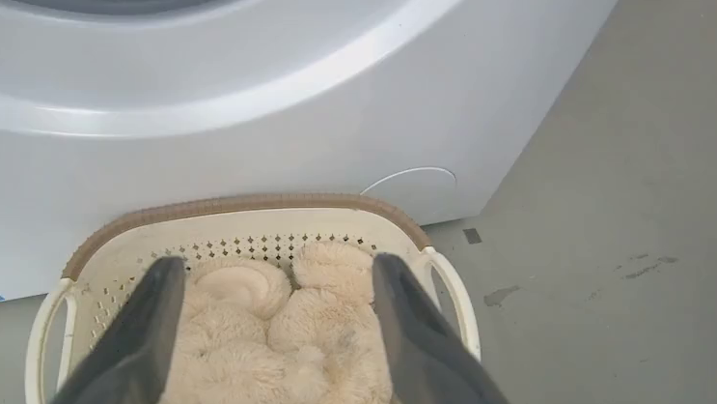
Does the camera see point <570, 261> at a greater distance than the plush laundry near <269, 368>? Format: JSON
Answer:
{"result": true}
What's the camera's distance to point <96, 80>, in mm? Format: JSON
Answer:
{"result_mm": 293}
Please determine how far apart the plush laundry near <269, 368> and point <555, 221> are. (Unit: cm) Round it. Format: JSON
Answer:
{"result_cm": 43}
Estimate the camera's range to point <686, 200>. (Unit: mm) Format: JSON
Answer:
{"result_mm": 668}
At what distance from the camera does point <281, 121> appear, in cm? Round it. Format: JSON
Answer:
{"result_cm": 35}
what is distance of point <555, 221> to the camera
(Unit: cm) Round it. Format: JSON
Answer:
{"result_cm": 62}
